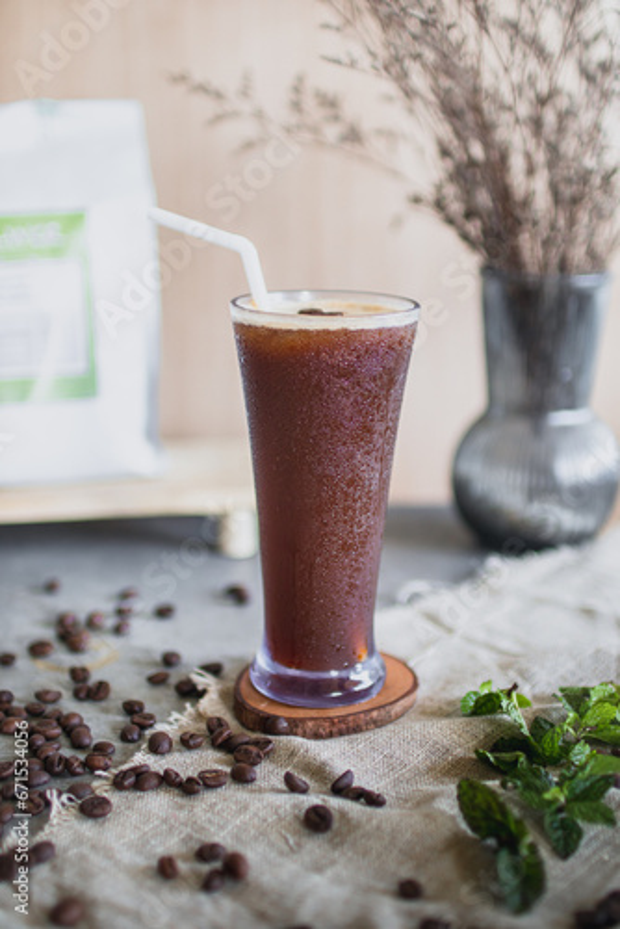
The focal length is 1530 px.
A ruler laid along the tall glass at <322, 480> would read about 173 millimetres.
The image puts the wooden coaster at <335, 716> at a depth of 646 millimetres.
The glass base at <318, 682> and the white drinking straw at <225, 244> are 192 millimetres apart.
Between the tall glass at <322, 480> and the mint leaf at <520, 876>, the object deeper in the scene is the tall glass.
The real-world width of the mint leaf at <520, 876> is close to 23 millimetres.
